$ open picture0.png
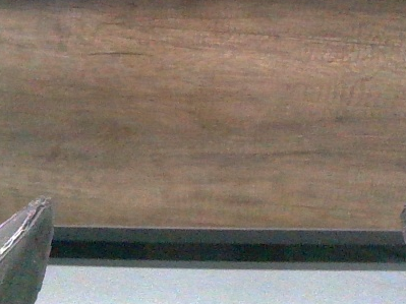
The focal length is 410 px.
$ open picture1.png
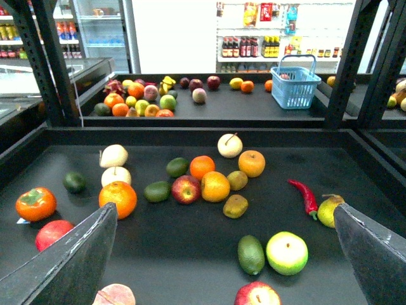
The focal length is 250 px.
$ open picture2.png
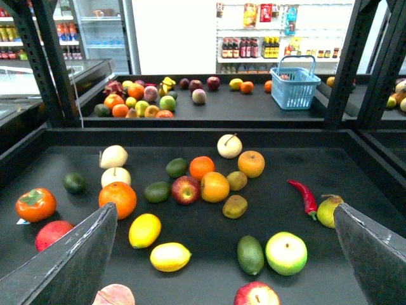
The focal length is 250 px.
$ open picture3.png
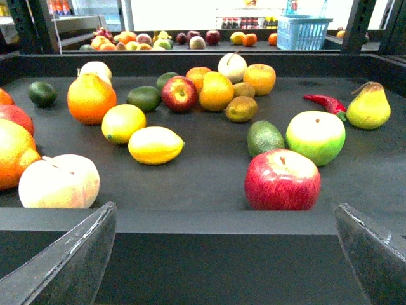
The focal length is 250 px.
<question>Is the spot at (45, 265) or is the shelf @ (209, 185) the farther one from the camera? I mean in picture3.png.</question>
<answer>the shelf @ (209, 185)</answer>
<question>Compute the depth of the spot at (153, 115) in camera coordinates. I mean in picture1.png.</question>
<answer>about 1215 mm</answer>
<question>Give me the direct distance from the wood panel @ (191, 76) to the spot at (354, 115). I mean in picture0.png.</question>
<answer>about 207 mm</answer>
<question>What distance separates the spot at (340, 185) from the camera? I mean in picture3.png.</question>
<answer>about 346 mm</answer>
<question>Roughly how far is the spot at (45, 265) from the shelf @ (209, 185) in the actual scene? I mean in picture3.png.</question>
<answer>about 294 mm</answer>
